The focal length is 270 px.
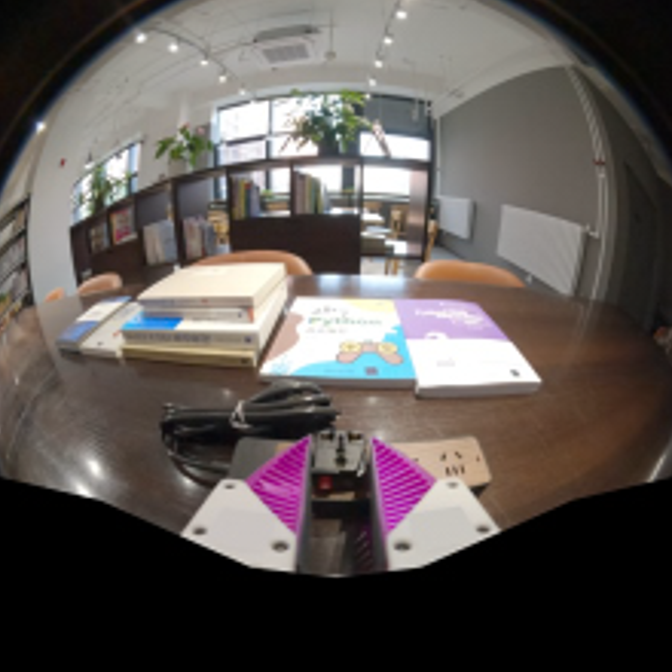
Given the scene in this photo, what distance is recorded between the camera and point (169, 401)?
0.945ft

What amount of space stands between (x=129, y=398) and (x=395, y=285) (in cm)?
60.6

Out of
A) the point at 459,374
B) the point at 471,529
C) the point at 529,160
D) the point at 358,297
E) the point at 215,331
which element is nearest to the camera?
the point at 471,529

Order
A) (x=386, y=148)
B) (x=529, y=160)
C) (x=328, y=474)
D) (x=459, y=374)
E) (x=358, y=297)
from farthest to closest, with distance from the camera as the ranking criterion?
(x=529, y=160), (x=386, y=148), (x=358, y=297), (x=459, y=374), (x=328, y=474)

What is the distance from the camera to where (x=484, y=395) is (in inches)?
11.86

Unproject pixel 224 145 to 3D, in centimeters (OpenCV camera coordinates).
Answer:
(-267.1, -456.3, 472.1)

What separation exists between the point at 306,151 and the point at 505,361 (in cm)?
556.3

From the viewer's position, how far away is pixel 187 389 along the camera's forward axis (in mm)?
310

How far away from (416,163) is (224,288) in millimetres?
1396

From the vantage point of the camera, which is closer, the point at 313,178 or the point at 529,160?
the point at 313,178

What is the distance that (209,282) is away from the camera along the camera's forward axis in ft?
1.30

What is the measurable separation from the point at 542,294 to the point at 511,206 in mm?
2990

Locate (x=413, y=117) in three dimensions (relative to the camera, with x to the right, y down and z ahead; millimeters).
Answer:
(1801, -5054, 4381)

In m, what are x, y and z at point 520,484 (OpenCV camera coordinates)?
(0.184, 0.148, 0.184)

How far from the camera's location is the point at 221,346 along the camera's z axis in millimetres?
353

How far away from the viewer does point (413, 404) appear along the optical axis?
11.63 inches

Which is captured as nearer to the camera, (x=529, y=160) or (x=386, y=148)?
(x=386, y=148)

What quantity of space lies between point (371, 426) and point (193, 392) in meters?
0.23

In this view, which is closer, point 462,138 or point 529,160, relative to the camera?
point 529,160

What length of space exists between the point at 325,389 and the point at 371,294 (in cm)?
32.0

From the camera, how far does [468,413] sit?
0.909ft

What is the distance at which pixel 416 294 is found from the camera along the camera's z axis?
1.943 ft

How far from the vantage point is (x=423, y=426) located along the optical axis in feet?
0.88
